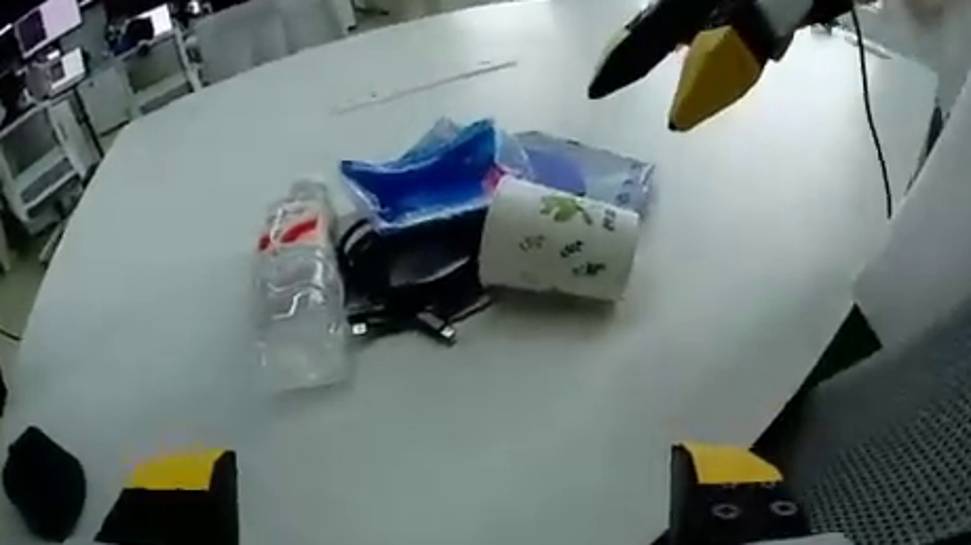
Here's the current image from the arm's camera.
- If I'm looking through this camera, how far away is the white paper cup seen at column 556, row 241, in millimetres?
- 231 millimetres
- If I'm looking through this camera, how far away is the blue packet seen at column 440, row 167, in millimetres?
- 322 millimetres
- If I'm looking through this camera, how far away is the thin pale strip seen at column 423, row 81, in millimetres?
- 624 millimetres
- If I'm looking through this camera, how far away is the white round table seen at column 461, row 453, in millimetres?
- 198 millimetres
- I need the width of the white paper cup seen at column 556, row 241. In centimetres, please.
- 5.5 centimetres
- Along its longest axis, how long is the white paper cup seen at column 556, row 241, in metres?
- 0.082 metres
